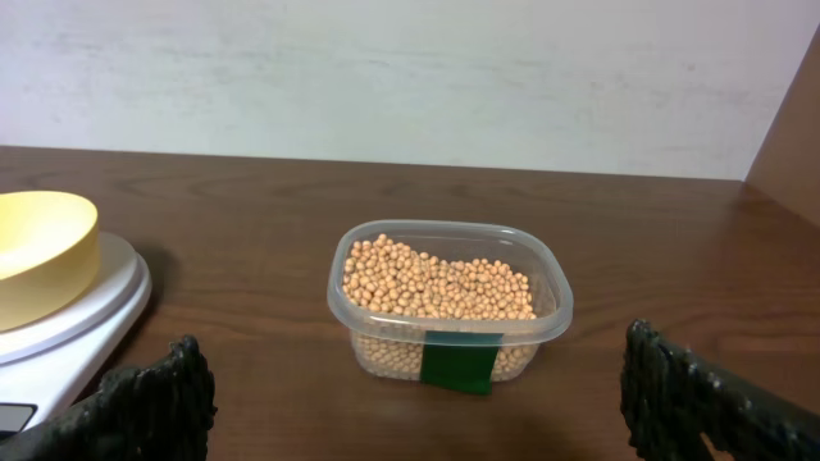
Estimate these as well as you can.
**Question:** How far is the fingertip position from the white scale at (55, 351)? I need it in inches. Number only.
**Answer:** 11.3

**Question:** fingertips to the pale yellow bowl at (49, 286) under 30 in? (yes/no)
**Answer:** yes

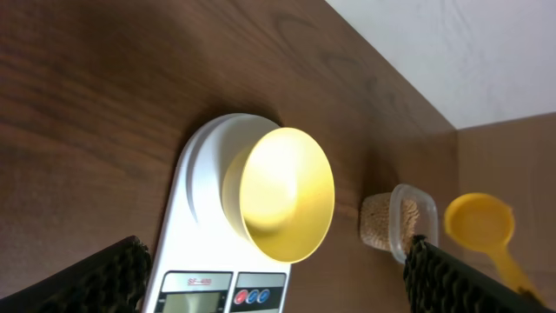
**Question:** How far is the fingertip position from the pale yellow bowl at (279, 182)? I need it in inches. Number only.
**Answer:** 7.9

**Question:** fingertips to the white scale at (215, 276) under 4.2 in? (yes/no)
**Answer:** no

